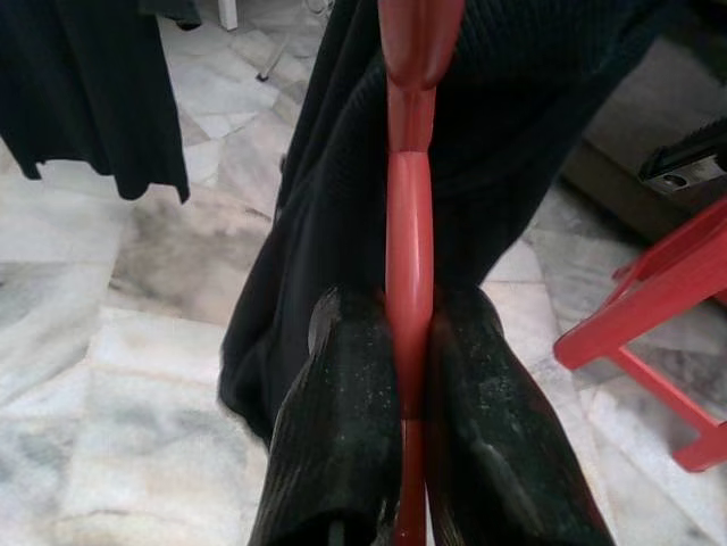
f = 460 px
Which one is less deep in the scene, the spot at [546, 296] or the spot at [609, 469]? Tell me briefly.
The spot at [609, 469] is nearer.
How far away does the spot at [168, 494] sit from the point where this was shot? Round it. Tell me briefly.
0.72 m, roughly.
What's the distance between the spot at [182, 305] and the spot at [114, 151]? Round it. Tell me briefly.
About 0.30 m, straight-line.
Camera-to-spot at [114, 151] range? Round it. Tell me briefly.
Looks like 0.75 m.
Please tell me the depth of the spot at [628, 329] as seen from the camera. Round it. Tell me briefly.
Around 0.82 m.
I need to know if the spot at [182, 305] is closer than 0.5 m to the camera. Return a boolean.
false
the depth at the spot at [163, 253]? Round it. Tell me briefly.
It's roughly 0.94 m from the lens.
